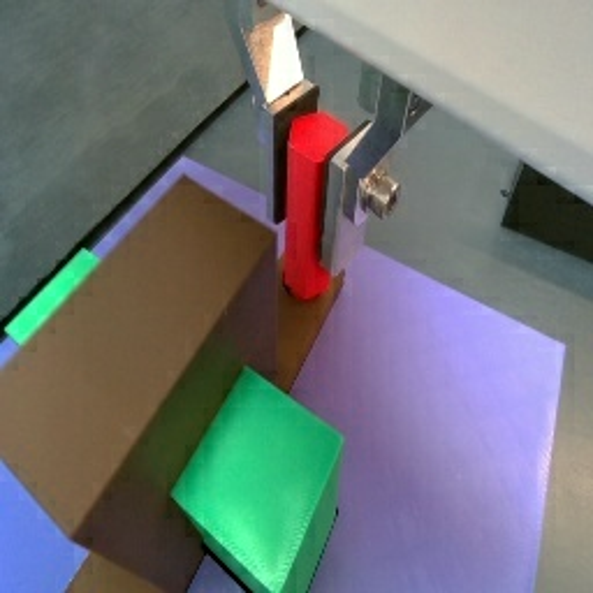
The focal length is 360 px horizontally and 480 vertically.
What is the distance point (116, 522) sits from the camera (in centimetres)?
6.9

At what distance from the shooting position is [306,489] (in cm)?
8.2

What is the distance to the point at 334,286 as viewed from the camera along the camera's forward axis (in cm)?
17.4

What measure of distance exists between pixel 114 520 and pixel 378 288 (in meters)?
0.141

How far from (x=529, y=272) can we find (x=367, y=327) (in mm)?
155

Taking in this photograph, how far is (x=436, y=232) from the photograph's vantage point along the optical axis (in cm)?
27.4

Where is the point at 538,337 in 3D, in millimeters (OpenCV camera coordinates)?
(112, 13, 162)

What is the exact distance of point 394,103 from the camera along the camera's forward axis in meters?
0.093

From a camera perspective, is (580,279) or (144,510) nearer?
(144,510)

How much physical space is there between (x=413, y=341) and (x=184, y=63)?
0.305 metres

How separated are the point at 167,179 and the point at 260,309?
165mm

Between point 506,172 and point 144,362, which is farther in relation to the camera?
point 506,172

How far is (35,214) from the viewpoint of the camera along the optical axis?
0.867 ft

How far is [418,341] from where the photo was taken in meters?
0.165

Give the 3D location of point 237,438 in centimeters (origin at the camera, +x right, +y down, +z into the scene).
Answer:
(-1.3, 2.6, 8.9)

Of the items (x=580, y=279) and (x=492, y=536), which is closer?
(x=492, y=536)

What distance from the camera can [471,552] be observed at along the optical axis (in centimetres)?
12.3

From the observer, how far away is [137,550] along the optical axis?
80 millimetres

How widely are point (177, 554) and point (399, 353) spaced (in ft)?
0.352

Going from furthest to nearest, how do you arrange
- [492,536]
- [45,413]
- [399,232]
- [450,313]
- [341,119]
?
1. [341,119]
2. [399,232]
3. [450,313]
4. [492,536]
5. [45,413]

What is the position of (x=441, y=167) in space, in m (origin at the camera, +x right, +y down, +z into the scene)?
(0.131, -0.085, 0.311)

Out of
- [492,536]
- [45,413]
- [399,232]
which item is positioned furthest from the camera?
[399,232]

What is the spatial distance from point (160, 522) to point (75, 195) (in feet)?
0.851
